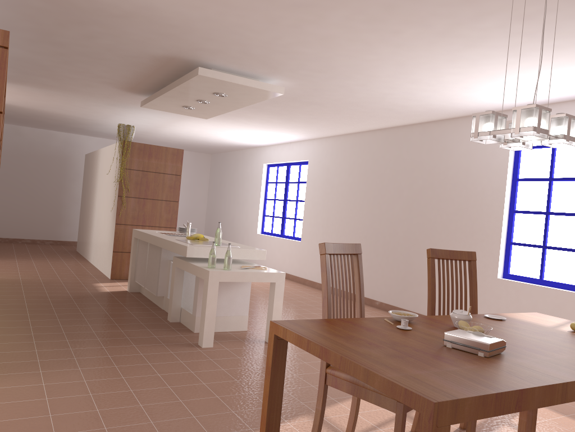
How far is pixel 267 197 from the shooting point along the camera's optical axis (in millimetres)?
10203

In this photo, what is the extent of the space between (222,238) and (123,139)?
4.94 m

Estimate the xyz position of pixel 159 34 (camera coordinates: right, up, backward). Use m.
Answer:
(-1.01, 1.44, -3.93)

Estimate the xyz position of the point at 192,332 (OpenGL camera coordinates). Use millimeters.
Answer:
(-883, -1081, -4618)

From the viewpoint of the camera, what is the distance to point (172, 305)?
16.2 ft

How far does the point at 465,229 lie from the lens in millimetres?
5676

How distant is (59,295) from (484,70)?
5020 millimetres

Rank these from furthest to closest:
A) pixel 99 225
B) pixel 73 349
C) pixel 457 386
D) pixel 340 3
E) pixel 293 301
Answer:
1. pixel 99 225
2. pixel 293 301
3. pixel 73 349
4. pixel 340 3
5. pixel 457 386

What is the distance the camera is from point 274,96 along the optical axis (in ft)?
16.7

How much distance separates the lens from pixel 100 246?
803 cm

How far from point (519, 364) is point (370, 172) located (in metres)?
5.63

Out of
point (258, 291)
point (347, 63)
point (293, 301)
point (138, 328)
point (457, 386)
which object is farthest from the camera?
point (258, 291)

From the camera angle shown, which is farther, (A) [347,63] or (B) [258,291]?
(B) [258,291]

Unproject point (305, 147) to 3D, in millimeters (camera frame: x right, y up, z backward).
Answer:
(314, 1210, -8834)

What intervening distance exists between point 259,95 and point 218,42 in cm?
117

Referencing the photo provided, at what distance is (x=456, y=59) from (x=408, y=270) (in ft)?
10.4

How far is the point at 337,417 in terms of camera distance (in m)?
2.98

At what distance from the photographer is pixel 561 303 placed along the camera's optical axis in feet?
15.3

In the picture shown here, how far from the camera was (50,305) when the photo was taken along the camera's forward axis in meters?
5.19

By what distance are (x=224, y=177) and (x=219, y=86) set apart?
7106mm

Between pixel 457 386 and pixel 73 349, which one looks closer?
pixel 457 386

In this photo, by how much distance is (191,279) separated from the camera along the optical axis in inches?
189

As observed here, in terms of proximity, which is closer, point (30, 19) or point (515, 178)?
point (30, 19)
